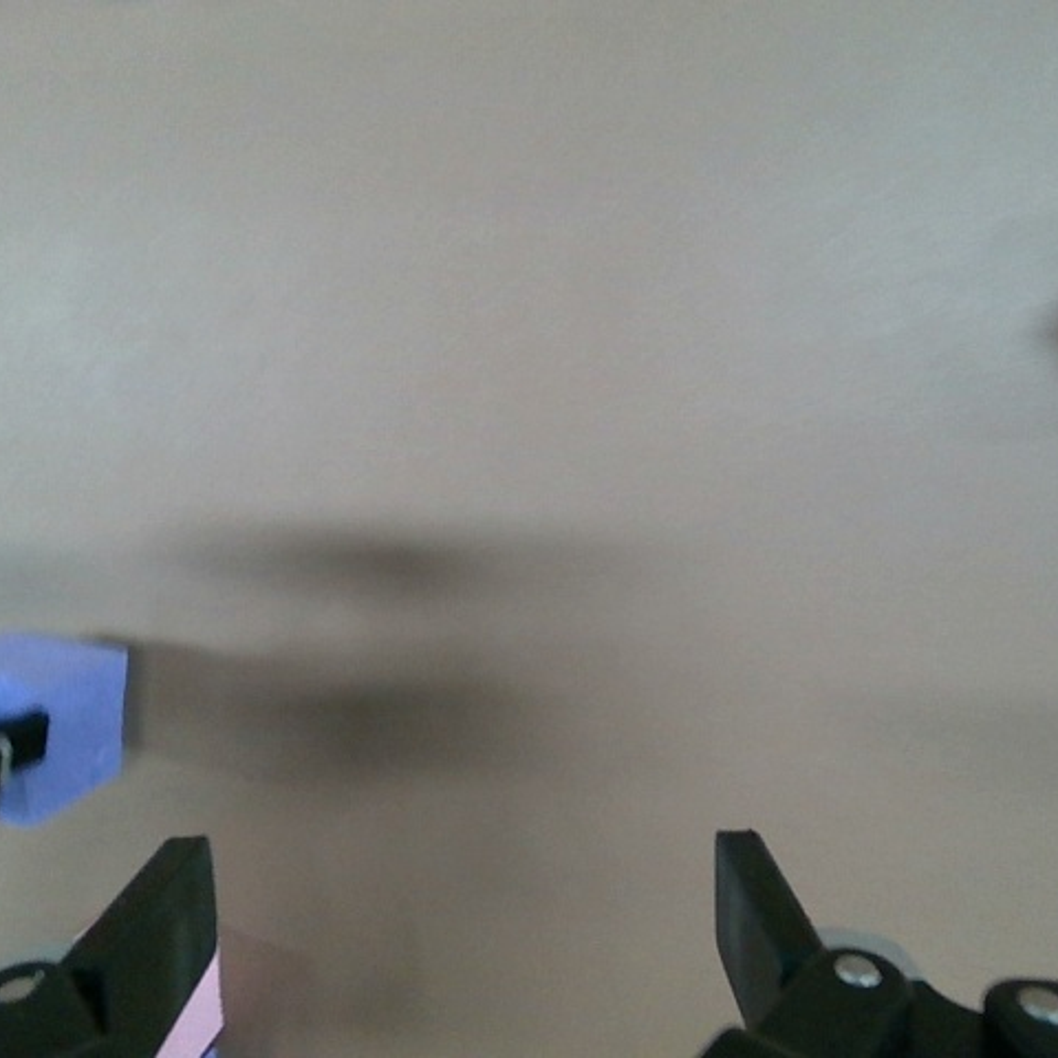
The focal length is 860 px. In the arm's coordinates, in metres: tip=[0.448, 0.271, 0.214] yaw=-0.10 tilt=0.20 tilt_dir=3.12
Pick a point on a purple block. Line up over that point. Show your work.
Purple block: at (1, 677)
Spot straight below the gripper: (593, 604)
Offset right in the picture ≈ -0.231 m
Offset up in the picture ≈ -0.019 m
Picture right, in the arm's axes = (cos(yaw), sin(yaw)) = (cos(-0.10), sin(-0.10)) = (0.995, -0.100)
Picture up, in the arm's axes = (-sin(yaw), cos(yaw)) = (0.100, 0.995)
Move = offset right × picture right + offset up × picture up = -0.231 × (0.995, -0.100) + (-0.019) × (0.100, 0.995) = (-0.232, 0.004) m
Target = tip + move = (0.448, 0.271) + (-0.232, 0.004) = (0.216, 0.275) m
Length of the move = √((-0.232)² + 0.004²) = 0.232 m
Lined up before the move (within 0.02 m)? 0.232 ≥ 0.02, so no
